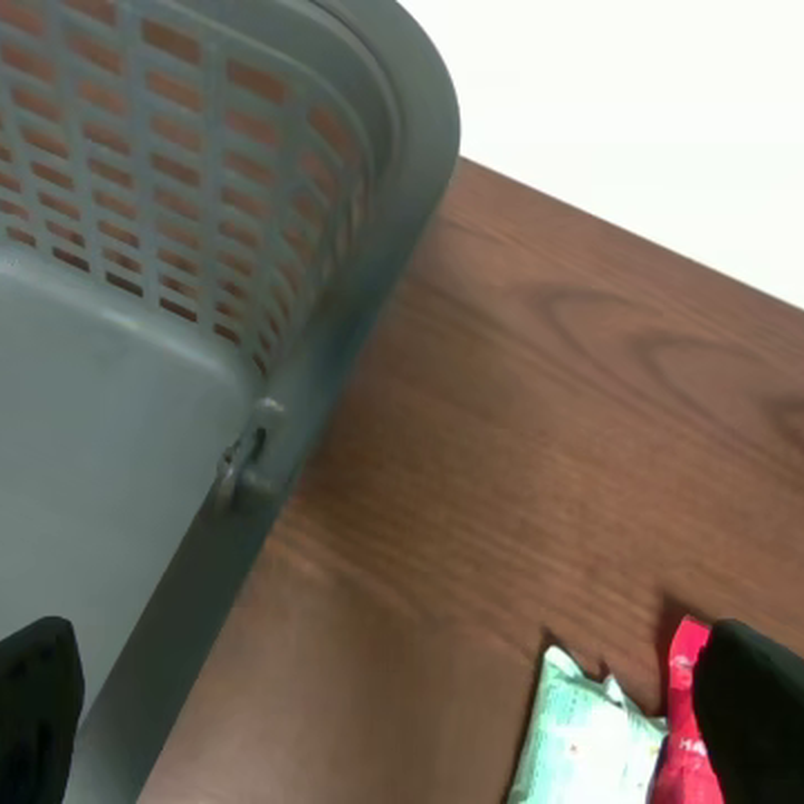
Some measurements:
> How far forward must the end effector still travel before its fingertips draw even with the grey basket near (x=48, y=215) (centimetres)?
Roughly 35.0 cm ahead of the tips.
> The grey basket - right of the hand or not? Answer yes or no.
no
